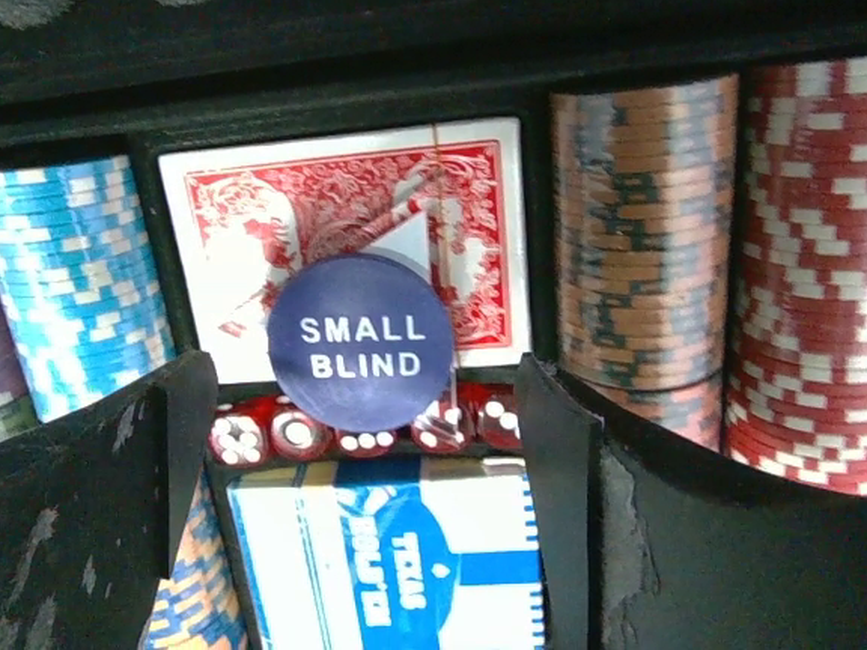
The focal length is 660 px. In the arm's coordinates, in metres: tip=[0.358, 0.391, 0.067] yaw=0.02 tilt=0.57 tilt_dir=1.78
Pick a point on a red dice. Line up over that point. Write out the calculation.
Red dice: at (297, 432)
Where the gripper would land: (375, 343)
Gap right in the image ≈ -0.025 m
Gap up in the image ≈ -0.033 m
Image right, in the arm's axes = (cos(yaw), sin(yaw)) = (cos(0.02), sin(0.02)) = (1.000, 0.020)
Image up, in the arm's axes = (-sin(yaw), cos(yaw)) = (-0.020, 1.000)
Move = gap right * image right + gap up * image up = -0.025 * (1.000, 0.020) + (-0.033) * (-0.020, 1.000) = (-0.024, -0.034) m
New position = tip + move = (0.358, 0.391) + (-0.024, -0.034) = (0.334, 0.357) m
Length of the move = sqrt((-0.024)^2 + (-0.034)^2) = 0.042 m
Lined up before moving (within 0.02 m)? 0.042 >= 0.02, so no
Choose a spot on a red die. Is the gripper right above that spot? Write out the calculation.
Red die: at (443, 425)
Where the gripper would land: (375, 343)
Gap right in the image ≈ 0.016 m
Gap up in the image ≈ -0.028 m
Image right, in the arm's axes = (cos(yaw), sin(yaw)) = (cos(0.02), sin(0.02)) = (1.000, 0.020)
Image up, in the arm's axes = (-sin(yaw), cos(yaw)) = (-0.020, 1.000)
Move = gap right * image right + gap up * image up = 0.016 * (1.000, 0.020) + (-0.028) * (-0.020, 1.000) = (0.017, -0.028) m
New position = tip + move = (0.358, 0.391) + (0.017, -0.028) = (0.375, 0.363) m
Length of the move = sqrt(0.017^2 + (-0.028)^2) = 0.033 m
Lined up (within 0.02 m)? 0.033 >= 0.02, so no
